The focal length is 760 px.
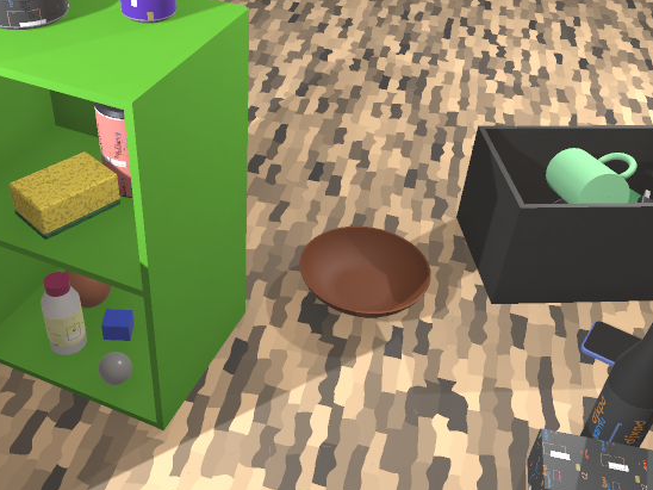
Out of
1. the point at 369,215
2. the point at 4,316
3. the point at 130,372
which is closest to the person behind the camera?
the point at 130,372

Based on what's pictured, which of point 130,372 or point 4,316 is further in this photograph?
point 4,316

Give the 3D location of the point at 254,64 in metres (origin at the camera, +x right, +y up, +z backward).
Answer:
(-0.153, 0.381, -1.601)

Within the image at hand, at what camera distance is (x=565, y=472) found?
808 millimetres

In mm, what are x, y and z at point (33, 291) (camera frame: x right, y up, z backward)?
(-401, -64, -1017)

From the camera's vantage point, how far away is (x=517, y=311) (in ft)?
3.540

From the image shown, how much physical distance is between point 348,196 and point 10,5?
0.687 m

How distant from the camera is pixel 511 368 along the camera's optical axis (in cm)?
99.5

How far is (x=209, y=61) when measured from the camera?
70.9 centimetres

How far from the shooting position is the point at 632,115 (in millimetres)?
1544

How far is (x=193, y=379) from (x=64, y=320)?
17.2 centimetres

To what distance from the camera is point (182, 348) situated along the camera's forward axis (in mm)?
856

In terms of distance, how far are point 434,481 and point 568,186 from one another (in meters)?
0.458

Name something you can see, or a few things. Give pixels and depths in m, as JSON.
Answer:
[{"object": "bottle", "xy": [640, 380], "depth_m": 0.796}, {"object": "sponge", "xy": [64, 194], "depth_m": 0.779}, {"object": "box", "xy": [599, 485], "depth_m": 0.799}, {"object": "mug", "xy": [589, 178], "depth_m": 1.038}]

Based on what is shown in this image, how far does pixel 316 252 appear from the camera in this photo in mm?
1100

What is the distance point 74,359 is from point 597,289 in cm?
71.8

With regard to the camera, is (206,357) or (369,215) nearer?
(206,357)

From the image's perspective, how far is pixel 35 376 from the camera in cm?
91.5
